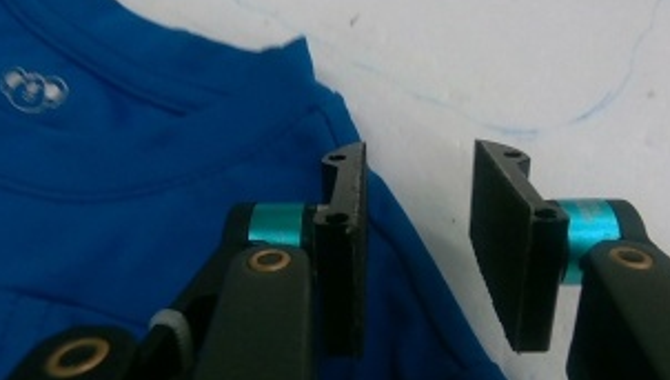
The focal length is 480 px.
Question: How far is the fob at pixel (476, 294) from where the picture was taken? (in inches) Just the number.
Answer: not in the image

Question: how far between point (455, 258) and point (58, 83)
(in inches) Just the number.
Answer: 4.3

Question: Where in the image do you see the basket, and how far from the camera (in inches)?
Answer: not in view

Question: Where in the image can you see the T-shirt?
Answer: (127, 176)

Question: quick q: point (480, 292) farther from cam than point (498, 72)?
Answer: no

